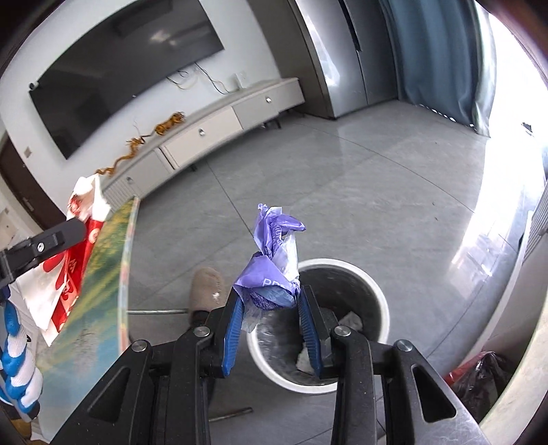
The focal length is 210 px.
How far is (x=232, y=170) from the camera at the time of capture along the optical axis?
4.399 ft

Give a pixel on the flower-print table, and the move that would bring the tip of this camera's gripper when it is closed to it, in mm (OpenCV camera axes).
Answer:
(103,274), offset (-316, 31, 172)

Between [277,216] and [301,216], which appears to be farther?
[301,216]

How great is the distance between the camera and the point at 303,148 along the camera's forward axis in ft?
4.034

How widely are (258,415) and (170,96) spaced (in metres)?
1.969

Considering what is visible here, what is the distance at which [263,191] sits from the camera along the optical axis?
3.521ft

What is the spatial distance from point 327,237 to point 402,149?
29.78 inches

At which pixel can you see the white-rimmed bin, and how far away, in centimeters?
[380,301], 31.4 centimeters

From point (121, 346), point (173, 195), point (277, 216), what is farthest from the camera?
point (173, 195)

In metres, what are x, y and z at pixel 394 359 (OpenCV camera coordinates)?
(0.048, 0.047, 0.061)

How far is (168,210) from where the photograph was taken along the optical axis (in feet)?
4.335

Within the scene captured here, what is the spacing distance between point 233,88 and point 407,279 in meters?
1.815

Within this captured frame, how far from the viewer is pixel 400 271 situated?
1.904 feet

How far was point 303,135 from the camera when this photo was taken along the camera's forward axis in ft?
4.455

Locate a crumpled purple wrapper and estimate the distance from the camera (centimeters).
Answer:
(274, 260), 12.7 centimeters

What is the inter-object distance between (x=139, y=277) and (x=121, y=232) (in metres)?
0.781

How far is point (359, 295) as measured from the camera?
38.9cm

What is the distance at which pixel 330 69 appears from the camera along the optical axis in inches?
41.96

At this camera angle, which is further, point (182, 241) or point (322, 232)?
point (182, 241)

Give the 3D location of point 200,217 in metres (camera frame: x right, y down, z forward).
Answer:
(-0.382, -0.114, 1.113)
